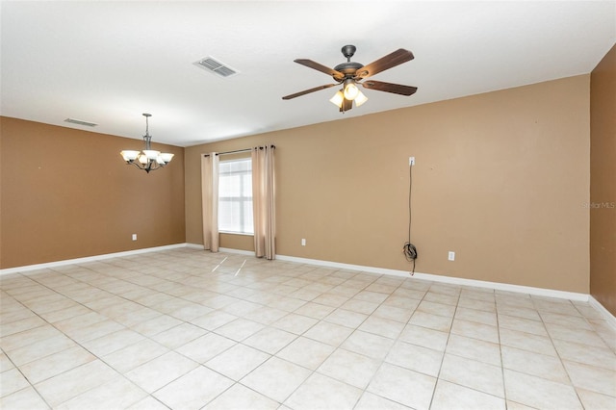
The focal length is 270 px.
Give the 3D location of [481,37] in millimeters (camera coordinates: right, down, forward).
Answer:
(1516, -1466, 2367)

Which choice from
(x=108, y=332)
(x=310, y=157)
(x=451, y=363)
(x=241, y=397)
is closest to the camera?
(x=241, y=397)

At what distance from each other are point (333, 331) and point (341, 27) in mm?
2651

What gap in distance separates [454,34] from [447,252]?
9.06 feet

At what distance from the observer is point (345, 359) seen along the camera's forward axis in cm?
209

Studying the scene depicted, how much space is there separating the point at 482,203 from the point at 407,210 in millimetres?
977

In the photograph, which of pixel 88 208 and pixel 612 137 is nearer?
pixel 612 137

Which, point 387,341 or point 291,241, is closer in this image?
point 387,341

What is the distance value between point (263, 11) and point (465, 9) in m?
1.51

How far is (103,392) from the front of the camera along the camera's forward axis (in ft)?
5.70

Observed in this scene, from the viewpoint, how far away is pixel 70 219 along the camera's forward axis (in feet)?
16.9

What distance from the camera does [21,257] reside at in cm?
462

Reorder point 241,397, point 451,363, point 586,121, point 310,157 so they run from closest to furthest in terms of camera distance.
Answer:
point 241,397 < point 451,363 < point 586,121 < point 310,157

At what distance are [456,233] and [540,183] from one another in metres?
1.13

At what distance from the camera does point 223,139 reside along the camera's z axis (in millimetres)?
6332

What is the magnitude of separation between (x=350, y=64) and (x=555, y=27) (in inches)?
68.6

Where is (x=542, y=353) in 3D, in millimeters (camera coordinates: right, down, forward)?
(1858, 1179, 2150)

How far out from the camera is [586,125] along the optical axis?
313 cm

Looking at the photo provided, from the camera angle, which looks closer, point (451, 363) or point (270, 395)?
point (270, 395)

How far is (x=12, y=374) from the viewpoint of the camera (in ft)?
6.26

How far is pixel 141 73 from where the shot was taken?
299 cm

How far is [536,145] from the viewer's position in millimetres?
3359

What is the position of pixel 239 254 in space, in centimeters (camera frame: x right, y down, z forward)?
(-155, 112, 611)
